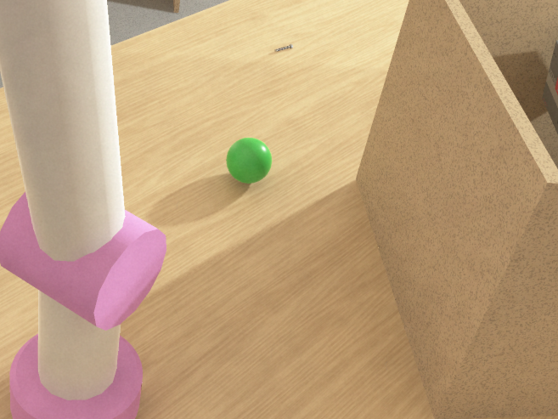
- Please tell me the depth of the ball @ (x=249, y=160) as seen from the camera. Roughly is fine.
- 77 cm
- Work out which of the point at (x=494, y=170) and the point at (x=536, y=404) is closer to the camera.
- the point at (x=494, y=170)
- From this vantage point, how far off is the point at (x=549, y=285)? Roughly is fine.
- 56 cm
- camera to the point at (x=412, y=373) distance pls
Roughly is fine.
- 67 cm
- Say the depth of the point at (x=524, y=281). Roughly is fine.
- 55 cm
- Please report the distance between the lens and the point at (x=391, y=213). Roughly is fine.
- 74 cm
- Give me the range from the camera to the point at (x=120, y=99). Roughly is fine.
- 86 cm
